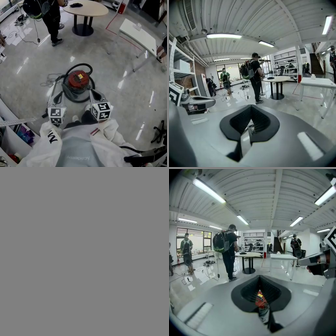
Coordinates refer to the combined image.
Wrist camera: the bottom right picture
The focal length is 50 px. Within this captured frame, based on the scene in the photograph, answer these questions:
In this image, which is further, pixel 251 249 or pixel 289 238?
pixel 289 238

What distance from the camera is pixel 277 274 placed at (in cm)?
150.9

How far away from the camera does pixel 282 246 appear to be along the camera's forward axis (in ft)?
15.28

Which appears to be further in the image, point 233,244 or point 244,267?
point 244,267

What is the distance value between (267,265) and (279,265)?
651mm

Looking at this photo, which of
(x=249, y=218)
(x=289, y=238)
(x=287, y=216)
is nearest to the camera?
(x=287, y=216)

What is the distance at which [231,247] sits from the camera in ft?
3.73

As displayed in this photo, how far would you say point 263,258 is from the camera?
3638 millimetres

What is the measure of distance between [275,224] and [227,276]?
434.2 cm

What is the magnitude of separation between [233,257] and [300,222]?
149.52 inches

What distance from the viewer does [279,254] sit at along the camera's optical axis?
1463mm

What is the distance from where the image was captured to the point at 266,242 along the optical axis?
391.0 cm

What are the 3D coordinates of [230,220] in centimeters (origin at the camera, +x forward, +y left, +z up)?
(292.3, 152.7, 211.6)

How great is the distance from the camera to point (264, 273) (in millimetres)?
1654

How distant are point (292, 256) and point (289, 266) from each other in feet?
3.85

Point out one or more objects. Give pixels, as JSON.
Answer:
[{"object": "vacuum cleaner", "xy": [259, 299]}]

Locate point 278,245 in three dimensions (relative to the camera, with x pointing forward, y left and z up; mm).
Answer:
(4723, -2712, 755)

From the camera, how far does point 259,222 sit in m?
3.16
